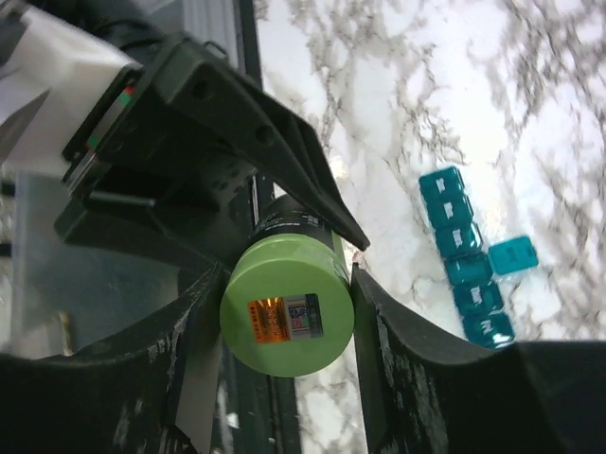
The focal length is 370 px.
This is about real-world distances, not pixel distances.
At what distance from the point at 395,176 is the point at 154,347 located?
372mm

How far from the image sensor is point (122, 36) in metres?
0.180

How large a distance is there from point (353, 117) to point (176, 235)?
0.323 meters

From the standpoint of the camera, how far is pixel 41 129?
0.454 feet

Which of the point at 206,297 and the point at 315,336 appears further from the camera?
the point at 315,336

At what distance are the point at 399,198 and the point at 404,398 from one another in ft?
1.185

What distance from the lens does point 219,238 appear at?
0.206 m

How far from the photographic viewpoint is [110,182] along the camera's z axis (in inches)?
6.52

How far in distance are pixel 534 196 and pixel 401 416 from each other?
1.184 feet

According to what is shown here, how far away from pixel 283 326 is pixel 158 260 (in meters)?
0.082

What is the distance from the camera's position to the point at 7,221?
2.260 feet

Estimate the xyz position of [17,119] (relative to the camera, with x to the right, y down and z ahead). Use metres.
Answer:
(-0.100, -0.038, 0.127)

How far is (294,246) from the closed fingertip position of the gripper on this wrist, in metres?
0.017

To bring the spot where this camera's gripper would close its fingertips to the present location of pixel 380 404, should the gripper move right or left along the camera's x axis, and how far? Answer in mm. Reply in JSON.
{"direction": "right", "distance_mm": 23}

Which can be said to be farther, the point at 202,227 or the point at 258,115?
the point at 202,227

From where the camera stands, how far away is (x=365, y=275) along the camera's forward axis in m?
0.132

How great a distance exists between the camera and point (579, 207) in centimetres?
33.9

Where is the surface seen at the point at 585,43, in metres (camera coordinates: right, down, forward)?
(0.273, -0.181, 0.359)

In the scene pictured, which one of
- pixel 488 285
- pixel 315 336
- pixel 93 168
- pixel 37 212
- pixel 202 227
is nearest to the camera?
pixel 315 336

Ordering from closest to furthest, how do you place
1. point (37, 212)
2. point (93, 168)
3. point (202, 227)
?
1. point (93, 168)
2. point (202, 227)
3. point (37, 212)

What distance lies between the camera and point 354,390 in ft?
1.291

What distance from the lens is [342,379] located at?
15.75 inches

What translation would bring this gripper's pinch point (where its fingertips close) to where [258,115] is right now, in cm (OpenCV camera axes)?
(-1.3, -6.5, 0.1)

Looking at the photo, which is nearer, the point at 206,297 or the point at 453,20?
the point at 206,297

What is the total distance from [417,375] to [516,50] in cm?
43.8

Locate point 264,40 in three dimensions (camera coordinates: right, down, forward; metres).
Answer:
(-0.058, -0.265, 0.519)

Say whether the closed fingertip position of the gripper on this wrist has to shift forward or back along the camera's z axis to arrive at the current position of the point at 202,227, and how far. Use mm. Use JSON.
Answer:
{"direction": "forward", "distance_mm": 53}
